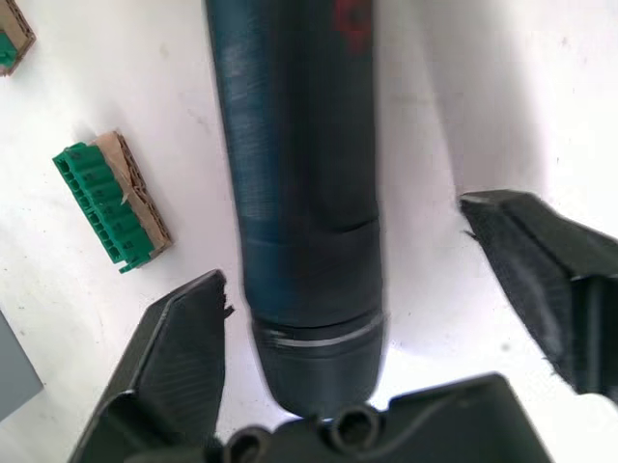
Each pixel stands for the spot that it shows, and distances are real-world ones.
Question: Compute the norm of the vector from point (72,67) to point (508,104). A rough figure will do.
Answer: 17 cm

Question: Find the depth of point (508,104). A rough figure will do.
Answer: 10 cm

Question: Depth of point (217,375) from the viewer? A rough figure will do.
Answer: 9 cm

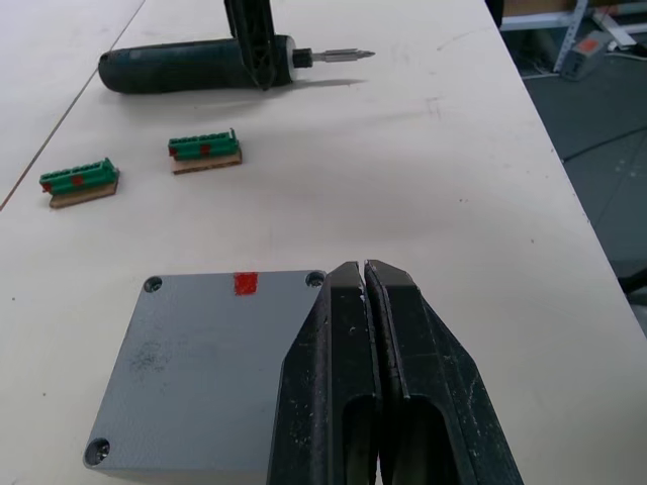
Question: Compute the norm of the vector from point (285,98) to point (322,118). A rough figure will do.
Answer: 4 cm

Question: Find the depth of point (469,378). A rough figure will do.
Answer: 6 cm

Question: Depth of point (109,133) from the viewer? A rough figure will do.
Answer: 31 cm

